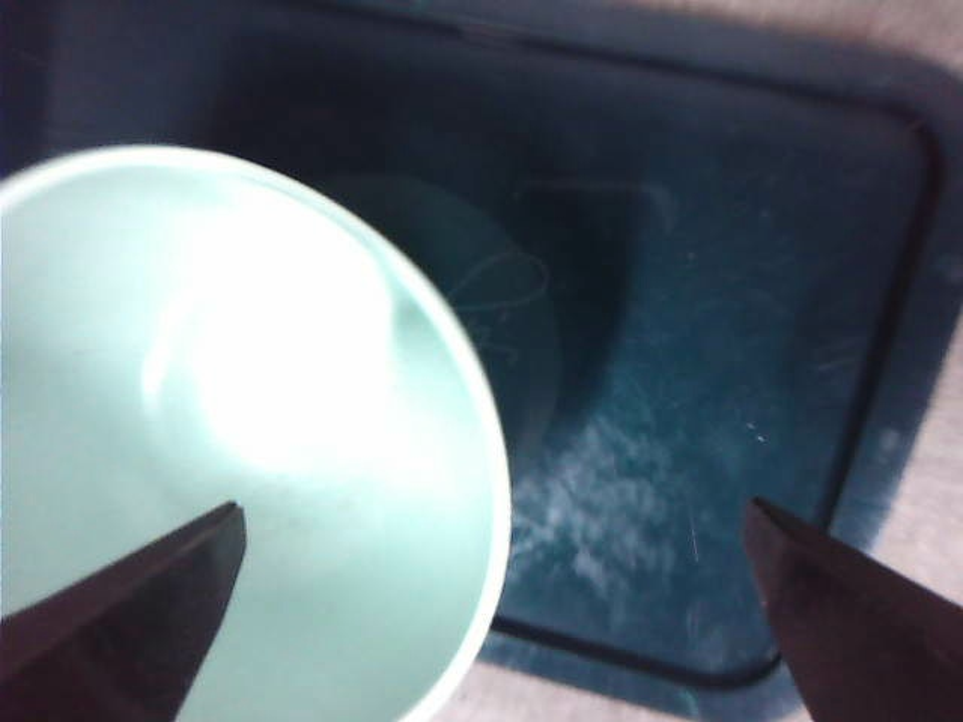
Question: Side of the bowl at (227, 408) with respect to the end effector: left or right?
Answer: left

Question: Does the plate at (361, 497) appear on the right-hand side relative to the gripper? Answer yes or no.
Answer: no

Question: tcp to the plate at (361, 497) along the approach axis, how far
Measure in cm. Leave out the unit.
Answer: 4.5

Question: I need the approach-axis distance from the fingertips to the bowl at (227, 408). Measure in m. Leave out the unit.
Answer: 0.056

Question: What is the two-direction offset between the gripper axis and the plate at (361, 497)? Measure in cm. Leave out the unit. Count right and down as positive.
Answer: [-3.5, 2.4]

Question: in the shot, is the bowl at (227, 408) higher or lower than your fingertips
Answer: higher

